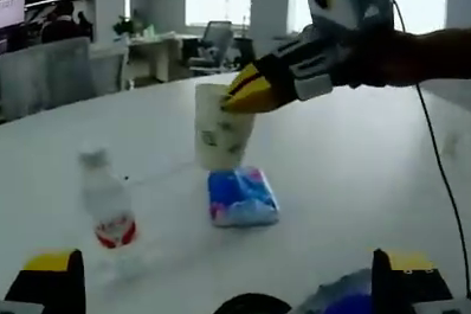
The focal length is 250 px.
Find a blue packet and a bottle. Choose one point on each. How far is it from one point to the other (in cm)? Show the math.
Blue packet: pixel (242, 200), depth ≈ 37.8 cm
Bottle: pixel (107, 202), depth ≈ 22.7 cm
Difference in the image plane ≈ 14.4 cm
Depth difference = 37.8 − 22.7 = 15.1 cm
Total distance = √(difference in the image plane² + depth difference²) = √(14.4² + 15.1²) = 20.9 cm
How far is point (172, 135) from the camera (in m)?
0.604
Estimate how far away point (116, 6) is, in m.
4.344
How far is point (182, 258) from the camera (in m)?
0.303
